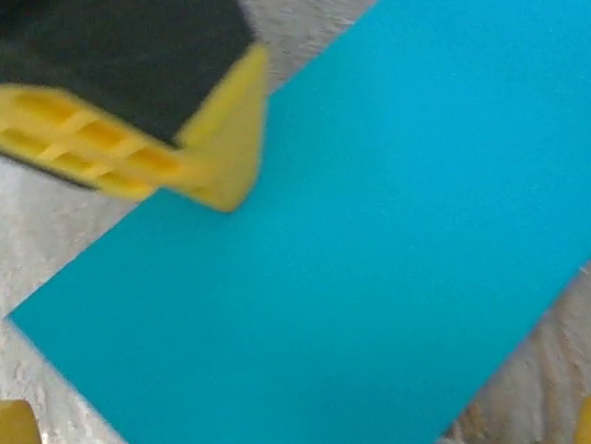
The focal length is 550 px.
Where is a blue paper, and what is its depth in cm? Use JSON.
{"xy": [283, 349], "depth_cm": 13.8}
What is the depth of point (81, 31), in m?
0.10
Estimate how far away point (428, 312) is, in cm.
14.6
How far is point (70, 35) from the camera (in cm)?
9.3
